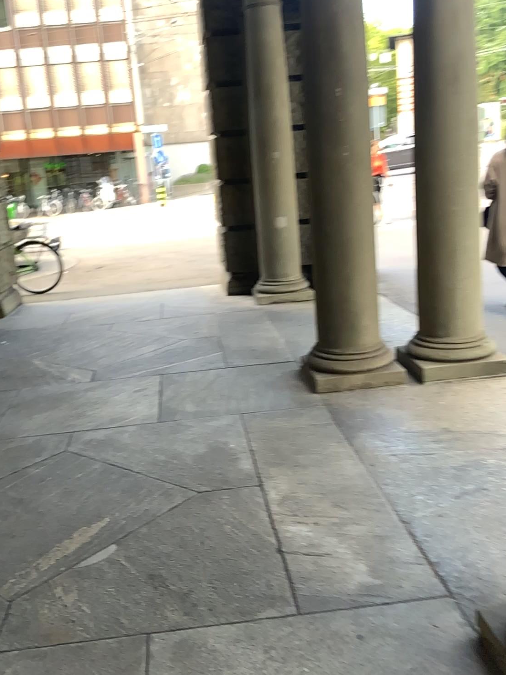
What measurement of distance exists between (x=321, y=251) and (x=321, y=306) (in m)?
0.35

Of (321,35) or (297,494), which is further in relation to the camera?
(321,35)

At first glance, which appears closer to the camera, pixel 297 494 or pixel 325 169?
pixel 297 494

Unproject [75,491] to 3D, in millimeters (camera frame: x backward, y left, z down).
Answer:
(-3403, 824, 712)

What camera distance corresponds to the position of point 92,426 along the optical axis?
4.23m

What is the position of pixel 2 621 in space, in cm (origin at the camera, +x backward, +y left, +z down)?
(-247, 84, 95)

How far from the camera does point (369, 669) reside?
2.13 m

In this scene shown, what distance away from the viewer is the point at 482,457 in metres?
3.48

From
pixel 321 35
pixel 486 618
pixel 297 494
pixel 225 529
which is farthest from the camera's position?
pixel 321 35

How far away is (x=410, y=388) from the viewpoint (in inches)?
178

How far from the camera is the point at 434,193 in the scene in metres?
4.55

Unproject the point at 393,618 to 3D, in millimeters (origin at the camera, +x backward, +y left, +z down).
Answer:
(-2351, -442, 882)

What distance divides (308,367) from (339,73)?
180cm

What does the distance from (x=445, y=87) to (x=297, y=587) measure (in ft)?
10.5

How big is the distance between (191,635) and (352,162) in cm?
301

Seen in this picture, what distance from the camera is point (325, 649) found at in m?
2.23

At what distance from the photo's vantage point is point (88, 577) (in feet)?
8.84

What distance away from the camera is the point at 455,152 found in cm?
451

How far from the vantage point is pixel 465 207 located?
15.2ft

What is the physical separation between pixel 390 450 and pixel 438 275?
1499 millimetres

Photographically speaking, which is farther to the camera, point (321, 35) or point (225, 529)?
point (321, 35)

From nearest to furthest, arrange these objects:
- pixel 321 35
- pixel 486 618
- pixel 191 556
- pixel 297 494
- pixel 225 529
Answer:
1. pixel 486 618
2. pixel 191 556
3. pixel 225 529
4. pixel 297 494
5. pixel 321 35

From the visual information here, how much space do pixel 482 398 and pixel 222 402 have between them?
5.02 ft
